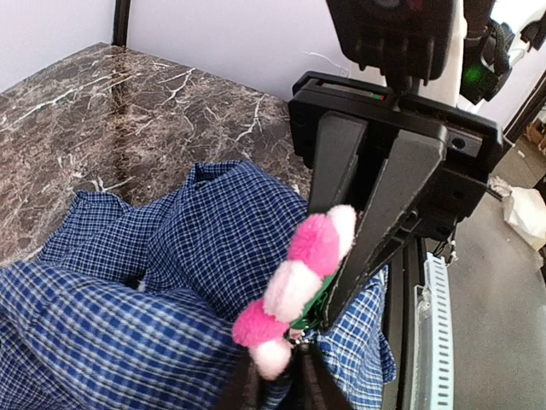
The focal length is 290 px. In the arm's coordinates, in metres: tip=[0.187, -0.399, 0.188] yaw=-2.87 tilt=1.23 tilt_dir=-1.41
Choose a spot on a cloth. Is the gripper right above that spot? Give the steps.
Cloth: at (90, 342)
Where the gripper would land: (275, 358)
Error right in the picture ≈ -0.074 m
Error up in the picture ≈ 0.002 m
Picture right, in the arm's axes = (cos(yaw), sin(yaw)) = (cos(-2.87), sin(-2.87)) = (-0.963, -0.268)
Picture up, in the arm's axes = (-sin(yaw), cos(yaw)) = (0.268, -0.963)
Move = error right * picture right + error up * picture up = -0.074 * (-0.963, -0.268) + 0.002 * (0.268, -0.963) = (0.072, 0.018) m
Target = tip + move = (0.187, -0.399) + (0.072, 0.018) = (0.259, -0.381) m
Distance to move = sqrt(0.072^2 + 0.018^2) = 0.074 m
Lined up (within 0.02 m)? 0.074 >= 0.02, so no
